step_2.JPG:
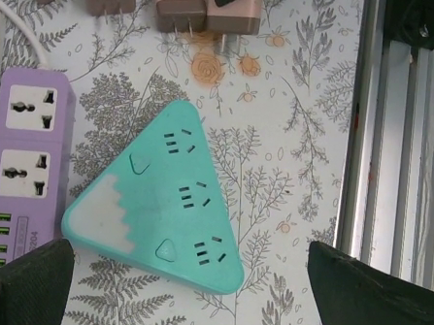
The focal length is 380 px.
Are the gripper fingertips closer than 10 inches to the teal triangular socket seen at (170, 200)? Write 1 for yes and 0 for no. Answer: 1
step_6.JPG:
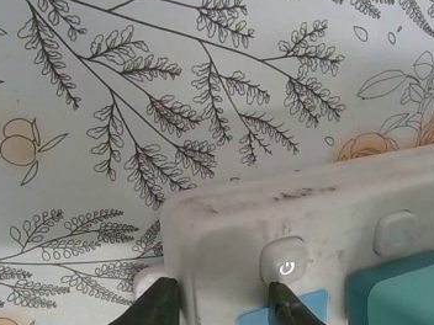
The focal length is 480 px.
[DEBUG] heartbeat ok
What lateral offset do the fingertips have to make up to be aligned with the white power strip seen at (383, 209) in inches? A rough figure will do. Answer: right: 2
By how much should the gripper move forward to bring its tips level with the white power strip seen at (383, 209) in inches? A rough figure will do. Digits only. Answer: 1
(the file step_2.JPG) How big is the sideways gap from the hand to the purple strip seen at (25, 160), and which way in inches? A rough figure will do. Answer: left: 5
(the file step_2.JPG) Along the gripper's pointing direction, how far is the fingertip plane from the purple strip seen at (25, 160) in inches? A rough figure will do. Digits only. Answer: 4
